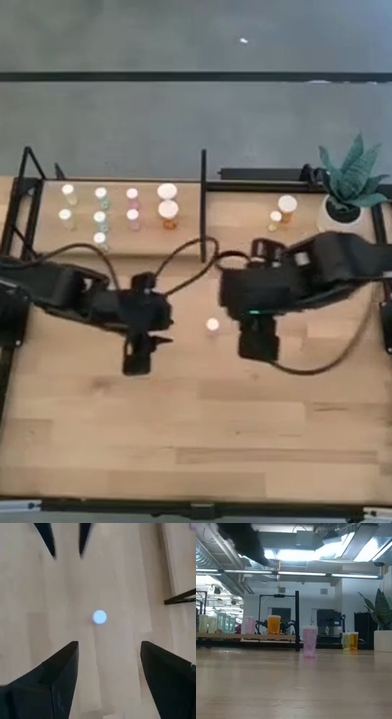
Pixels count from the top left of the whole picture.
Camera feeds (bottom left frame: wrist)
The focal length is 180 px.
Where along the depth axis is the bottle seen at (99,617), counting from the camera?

34.0 centimeters

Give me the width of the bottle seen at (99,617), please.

2.8 centimeters

